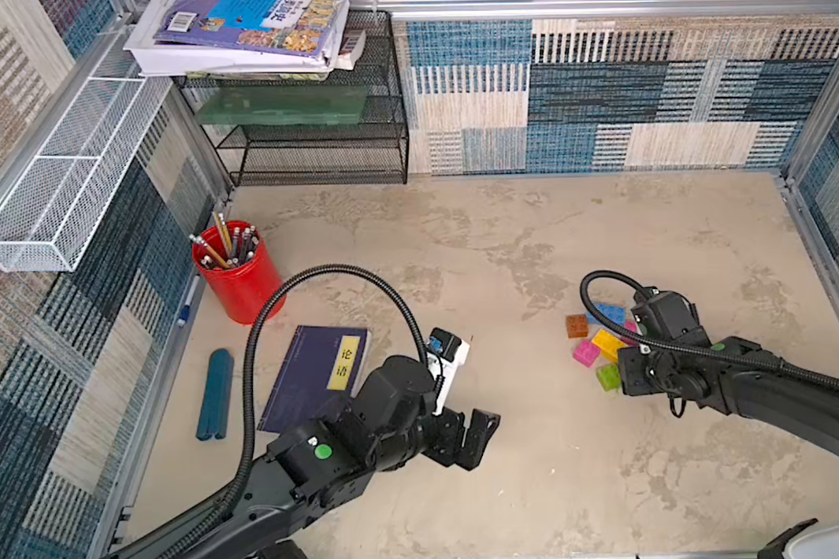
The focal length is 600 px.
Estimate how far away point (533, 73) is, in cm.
109.3
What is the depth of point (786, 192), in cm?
123.3
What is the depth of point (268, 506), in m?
0.509
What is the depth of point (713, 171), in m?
1.274
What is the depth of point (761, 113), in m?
1.171
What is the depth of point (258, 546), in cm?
51.6
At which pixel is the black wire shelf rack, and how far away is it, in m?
(350, 122), 0.962 m
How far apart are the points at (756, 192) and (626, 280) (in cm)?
55.2
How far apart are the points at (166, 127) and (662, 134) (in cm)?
94.4
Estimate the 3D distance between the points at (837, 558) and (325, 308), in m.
0.799
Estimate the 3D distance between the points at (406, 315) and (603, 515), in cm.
41.8
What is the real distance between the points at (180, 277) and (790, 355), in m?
1.089
